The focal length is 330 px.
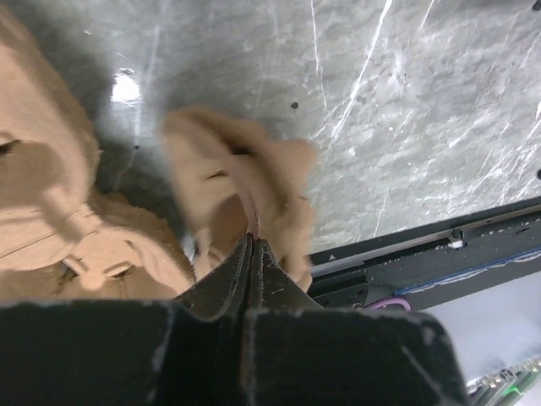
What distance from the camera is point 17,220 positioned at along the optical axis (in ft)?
0.48

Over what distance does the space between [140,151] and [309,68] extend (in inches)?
4.66

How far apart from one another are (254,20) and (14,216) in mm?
154

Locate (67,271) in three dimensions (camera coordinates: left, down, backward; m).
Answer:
(0.134, 0.044, -0.218)

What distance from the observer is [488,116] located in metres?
0.27

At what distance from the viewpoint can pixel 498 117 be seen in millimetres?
277

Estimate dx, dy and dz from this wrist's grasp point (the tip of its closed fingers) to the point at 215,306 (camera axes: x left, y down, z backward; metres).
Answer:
(0.006, 0.005, 0.076)

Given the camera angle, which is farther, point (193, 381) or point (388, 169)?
point (388, 169)

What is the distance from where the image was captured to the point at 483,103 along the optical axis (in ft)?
0.86

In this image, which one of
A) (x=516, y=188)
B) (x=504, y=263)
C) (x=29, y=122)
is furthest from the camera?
(x=504, y=263)

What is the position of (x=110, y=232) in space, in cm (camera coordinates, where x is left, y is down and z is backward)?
(7.9, 1.3, -16.4)

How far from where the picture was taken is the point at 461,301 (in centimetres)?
46.3

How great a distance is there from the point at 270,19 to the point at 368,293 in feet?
0.98

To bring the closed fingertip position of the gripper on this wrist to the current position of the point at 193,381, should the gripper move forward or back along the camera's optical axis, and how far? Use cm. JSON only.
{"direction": "back", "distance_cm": 10.4}

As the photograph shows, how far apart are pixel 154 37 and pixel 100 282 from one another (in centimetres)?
16.7

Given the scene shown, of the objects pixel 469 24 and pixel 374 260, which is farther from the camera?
pixel 374 260

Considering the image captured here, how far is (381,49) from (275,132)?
0.09 m

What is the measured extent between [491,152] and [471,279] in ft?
0.66

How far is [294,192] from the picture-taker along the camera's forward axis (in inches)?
6.49

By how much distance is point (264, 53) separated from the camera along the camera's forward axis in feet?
0.64

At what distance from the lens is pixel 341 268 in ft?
1.14

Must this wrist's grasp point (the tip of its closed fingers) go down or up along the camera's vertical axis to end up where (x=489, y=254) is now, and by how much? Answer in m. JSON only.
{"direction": "down", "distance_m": 0.043}

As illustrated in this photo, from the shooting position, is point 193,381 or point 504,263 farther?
point 504,263

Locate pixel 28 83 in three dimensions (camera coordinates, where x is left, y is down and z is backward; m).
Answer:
(0.086, -0.044, -0.117)

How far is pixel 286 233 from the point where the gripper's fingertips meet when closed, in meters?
0.03

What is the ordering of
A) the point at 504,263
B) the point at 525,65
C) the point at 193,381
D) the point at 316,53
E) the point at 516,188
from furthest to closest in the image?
the point at 504,263, the point at 516,188, the point at 525,65, the point at 316,53, the point at 193,381

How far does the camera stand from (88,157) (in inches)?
5.56
